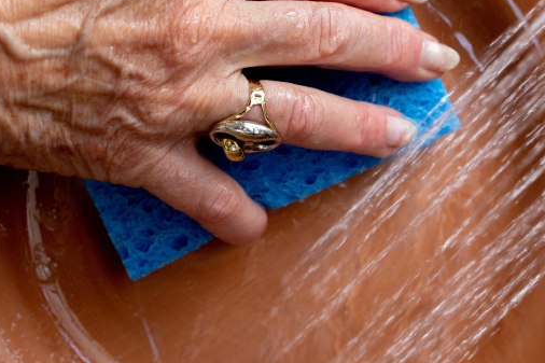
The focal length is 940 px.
Question: How far does the camera sit from the gold ring? Give it in centimeters.
Answer: 30.1

Question: Does the width of the gold ring exceed 4 centimeters? Yes or no?
Answer: No.

Question: How long is the gold ring in reality? Give it in centimeters.
Answer: 2.5

Question: Give me the longest visible dimension of the blue sponge. Give it in centimeters.
Answer: 13.0

